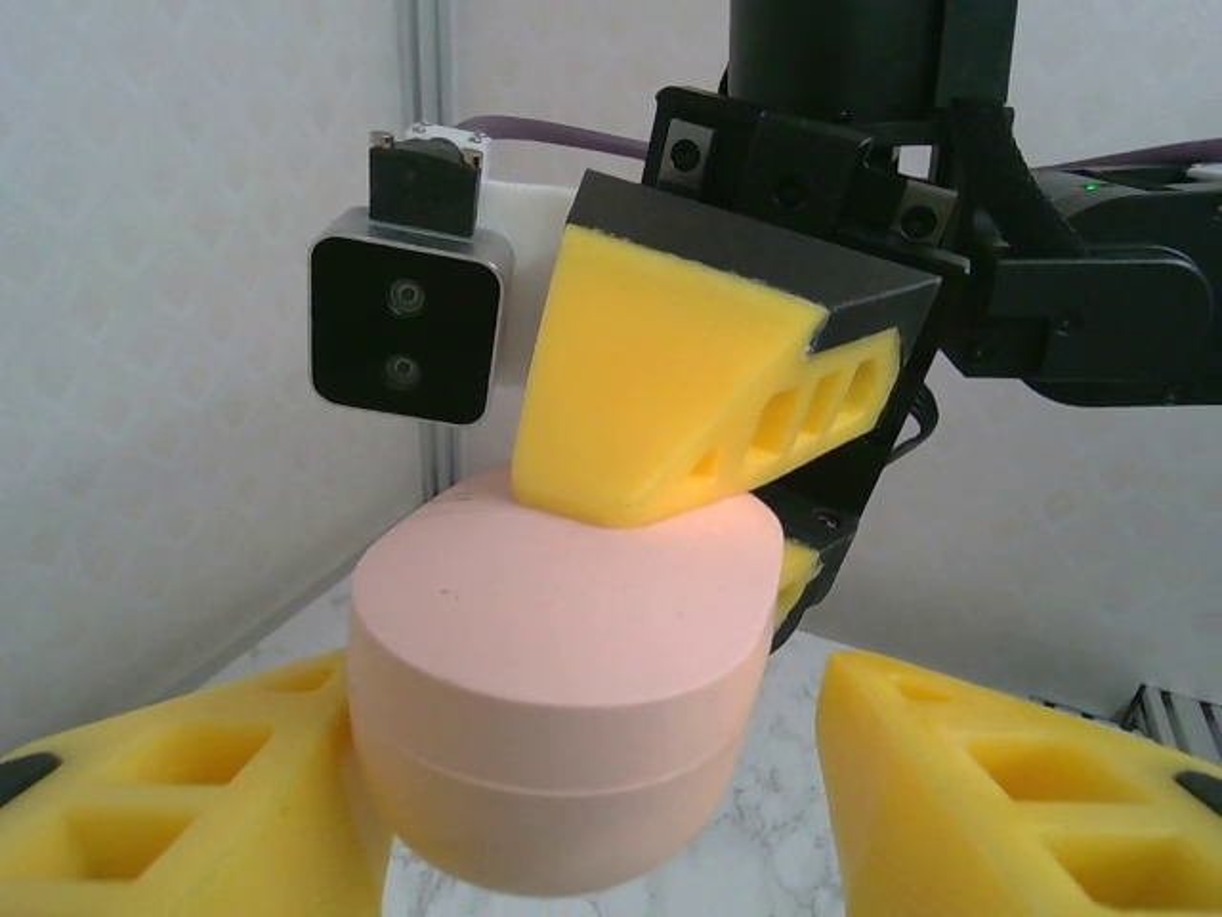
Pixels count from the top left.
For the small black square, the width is 1.6 in.
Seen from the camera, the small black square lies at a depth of 6.3 in.
